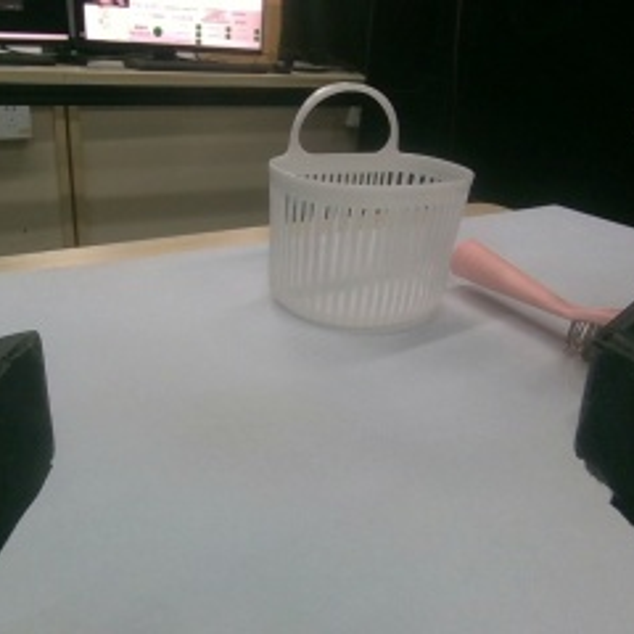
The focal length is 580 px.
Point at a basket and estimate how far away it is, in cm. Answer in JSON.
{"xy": [365, 207], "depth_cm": 32.5}
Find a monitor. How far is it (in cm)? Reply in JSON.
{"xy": [125, 27], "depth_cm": 167.7}
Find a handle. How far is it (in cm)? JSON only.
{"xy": [344, 85], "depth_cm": 38.3}
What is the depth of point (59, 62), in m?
1.490
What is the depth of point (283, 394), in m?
0.297
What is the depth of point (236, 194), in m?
1.670
